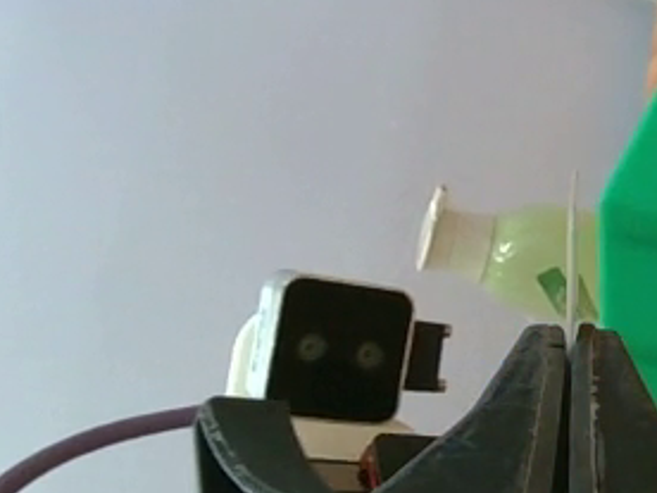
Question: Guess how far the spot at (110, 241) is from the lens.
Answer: Its depth is about 87.7 centimeters.

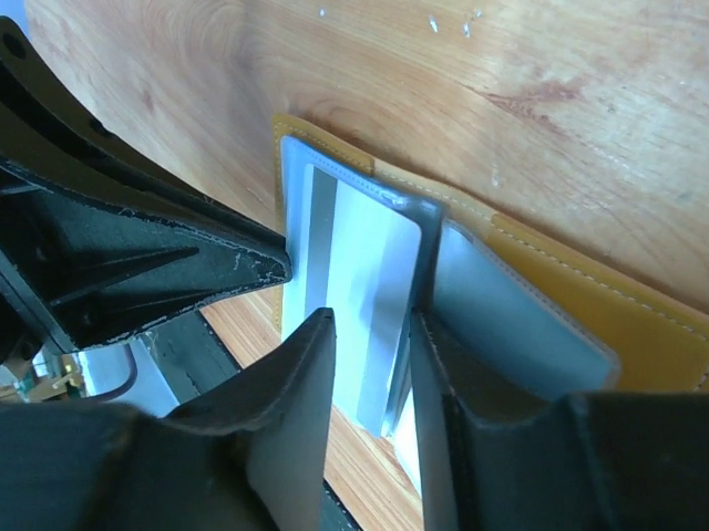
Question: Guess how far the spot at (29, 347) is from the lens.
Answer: Its depth is about 16.3 centimeters.

